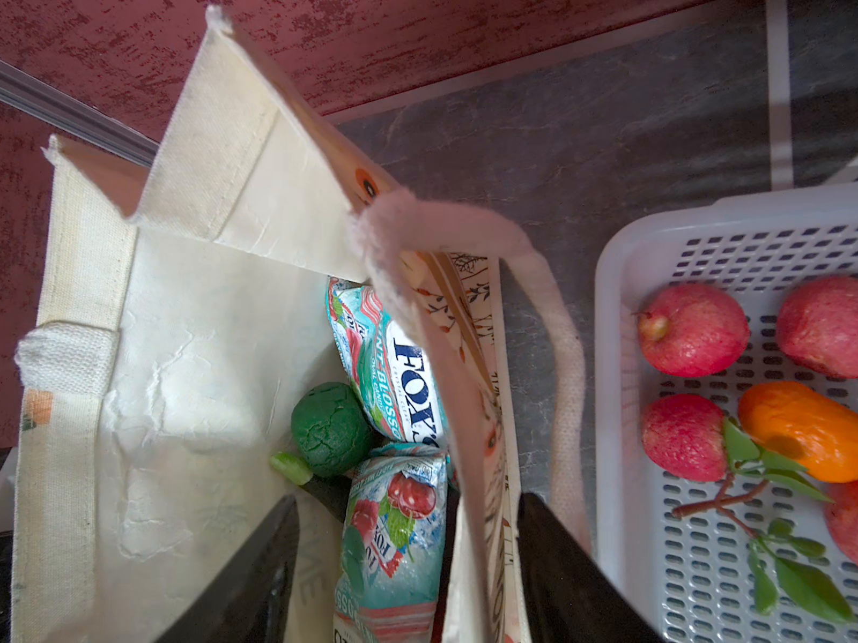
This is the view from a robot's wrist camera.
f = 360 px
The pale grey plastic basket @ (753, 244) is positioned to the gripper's right.
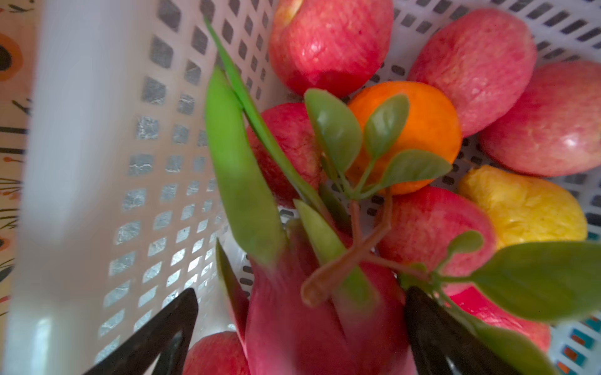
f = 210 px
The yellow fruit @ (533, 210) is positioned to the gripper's right.
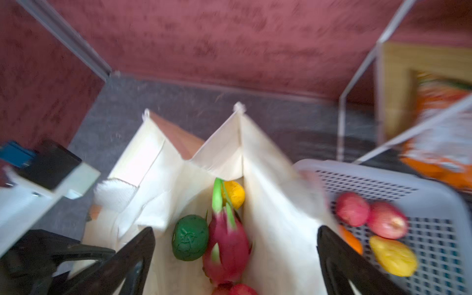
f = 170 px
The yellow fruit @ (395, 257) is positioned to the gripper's right.
